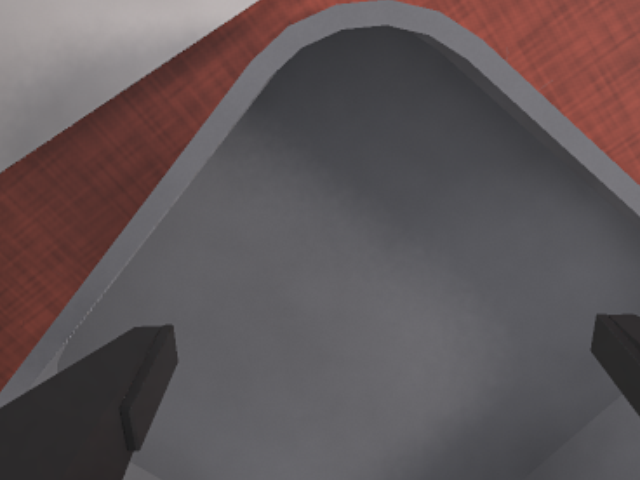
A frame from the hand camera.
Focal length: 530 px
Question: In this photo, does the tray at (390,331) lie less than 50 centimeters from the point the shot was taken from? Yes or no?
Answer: Yes.

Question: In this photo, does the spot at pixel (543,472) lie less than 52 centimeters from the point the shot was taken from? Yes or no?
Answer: Yes.

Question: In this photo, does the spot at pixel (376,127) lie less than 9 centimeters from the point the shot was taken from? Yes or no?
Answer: No.

